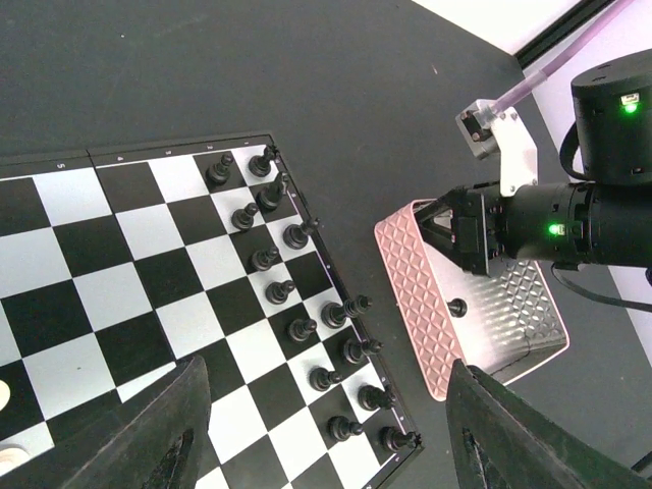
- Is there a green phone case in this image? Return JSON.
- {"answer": false}
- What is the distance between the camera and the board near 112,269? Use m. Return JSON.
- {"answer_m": 0.226}
